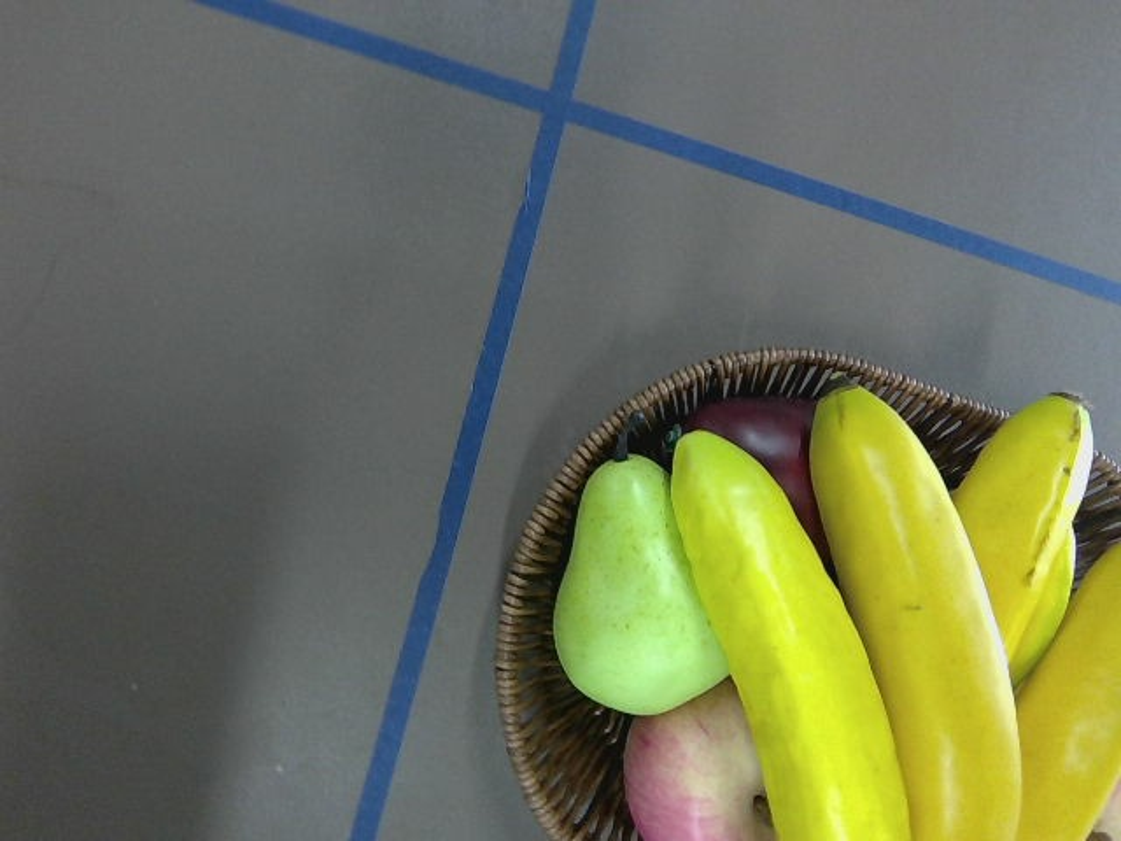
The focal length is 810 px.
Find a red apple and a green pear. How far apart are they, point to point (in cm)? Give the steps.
Red apple: pixel (692, 782), depth ≈ 27.5 cm
Green pear: pixel (633, 587), depth ≈ 27.6 cm
Difference in the image plane ≈ 6.9 cm
Depth difference = 27.6 − 27.5 = 0.1 cm
Distance = √(difference in the image plane² + depth difference²) = √(6.9² + 0.1²) = 6.9 cm
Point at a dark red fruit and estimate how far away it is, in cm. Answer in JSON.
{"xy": [762, 438], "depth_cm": 29.7}
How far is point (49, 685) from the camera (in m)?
0.301
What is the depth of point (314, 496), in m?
0.321
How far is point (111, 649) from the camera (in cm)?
30.6
